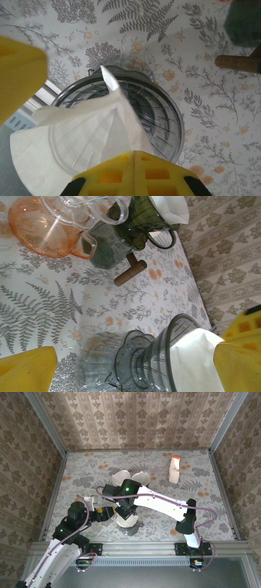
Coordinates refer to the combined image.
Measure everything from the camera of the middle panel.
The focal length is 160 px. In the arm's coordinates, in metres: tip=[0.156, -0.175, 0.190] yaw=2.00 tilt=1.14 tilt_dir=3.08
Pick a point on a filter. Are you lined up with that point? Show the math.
Filter: pixel (195, 359)
Where the gripper would land if lowered straight down: (36, 366)
Offset right in the picture ≈ 0.075 m
Offset up in the picture ≈ 0.000 m
Picture right, in the arm's axes = (cos(yaw), sin(yaw)) = (cos(2.00), sin(2.00)) = (-0.416, 0.909)
Picture up, in the arm's axes = (-sin(yaw), cos(yaw)) = (-0.909, -0.416)
Move = offset right × picture right + offset up × picture up = 0.075 × (-0.416, 0.909) + 0.000 × (-0.909, -0.416) = (-0.031, 0.068) m
New position = tip + move = (0.156, -0.175) + (-0.031, 0.068) = (0.125, -0.107) m
Length of the move = √((-0.031)² + 0.068²) = 0.075 m
Lined up (within 0.02 m)? 0.075 ≥ 0.02, so no
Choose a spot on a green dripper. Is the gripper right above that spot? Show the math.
Green dripper: pixel (141, 216)
Where the gripper would land if lowered straight down: (36, 366)
Offset right in the picture ≈ 0.051 m
Offset up in the picture ≈ 0.201 m
Picture right, in the arm's axes = (cos(yaw), sin(yaw)) = (cos(2.00), sin(2.00)) = (-0.416, 0.909)
Picture up, in the arm's axes = (-sin(yaw), cos(yaw)) = (-0.909, -0.416)
Move = offset right × picture right + offset up × picture up = 0.051 × (-0.416, 0.909) + 0.201 × (-0.909, -0.416) = (-0.204, -0.037) m
New position = tip + move = (0.156, -0.175) + (-0.204, -0.037) = (-0.048, -0.212) m
Length of the move = √((-0.204)² + (-0.037)²) = 0.207 m
Lined up (within 0.02 m)? 0.207 ≥ 0.02, so no
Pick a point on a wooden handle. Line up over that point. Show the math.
Wooden handle: pixel (130, 272)
Where the gripper would land if lowered straight down: (36, 366)
Offset right in the picture ≈ 0.108 m
Offset up in the picture ≈ 0.167 m
Picture right, in the arm's axes = (cos(yaw), sin(yaw)) = (cos(2.00), sin(2.00)) = (-0.416, 0.909)
Picture up, in the arm's axes = (-sin(yaw), cos(yaw)) = (-0.909, -0.416)
Move = offset right × picture right + offset up × picture up = 0.108 × (-0.416, 0.909) + 0.167 × (-0.909, -0.416) = (-0.197, 0.029) m
New position = tip + move = (0.156, -0.175) + (-0.197, 0.029) = (-0.041, -0.146) m
Length of the move = √((-0.197)² + 0.029²) = 0.199 m
Lined up to begin with (within 0.02 m)? 0.199 ≥ 0.02, so no
